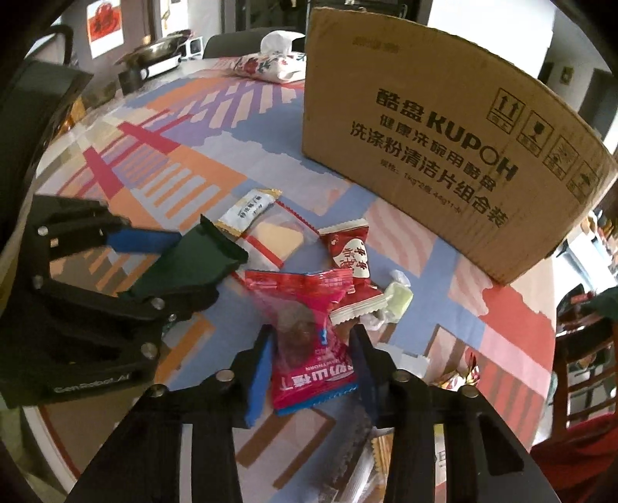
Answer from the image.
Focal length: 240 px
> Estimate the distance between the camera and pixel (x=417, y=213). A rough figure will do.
I'd estimate 7 inches.
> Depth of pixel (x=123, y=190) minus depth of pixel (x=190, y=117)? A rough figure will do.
Around -3 inches, I think.
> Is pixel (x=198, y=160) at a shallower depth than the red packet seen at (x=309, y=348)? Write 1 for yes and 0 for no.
0
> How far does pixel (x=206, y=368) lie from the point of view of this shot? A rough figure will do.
Somewhere near 5 inches.
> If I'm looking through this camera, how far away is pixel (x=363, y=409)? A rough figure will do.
I'd estimate 4 inches.
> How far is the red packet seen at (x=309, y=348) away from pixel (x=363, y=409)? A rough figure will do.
I get 2 inches.
